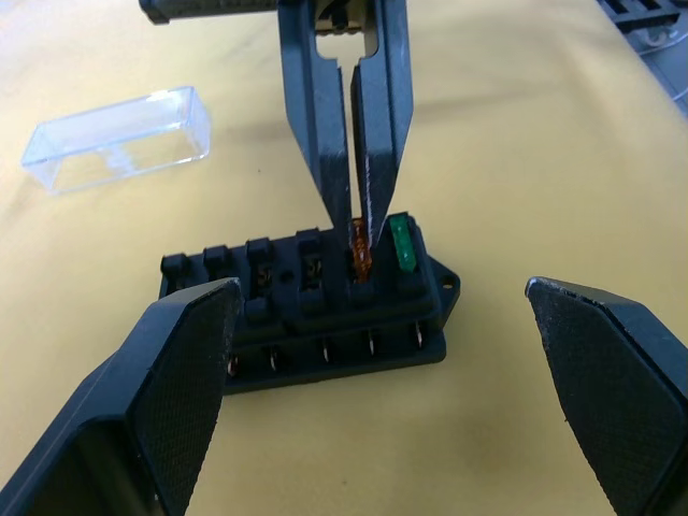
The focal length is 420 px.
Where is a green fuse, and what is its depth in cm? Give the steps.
Position in the image: (400, 220)
Endpoints: (397, 215), (409, 272)
Apparent size = sqrt((409 - 397)**2 + (272 - 215)**2) = 58 px
Actual size ~ 1.9 cm
Distance = focal length * actual size / apparent size = 420 * 1.9 / 58 = 13.8 cm
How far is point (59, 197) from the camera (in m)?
0.220
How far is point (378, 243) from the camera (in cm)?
13.3
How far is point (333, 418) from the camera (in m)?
0.130
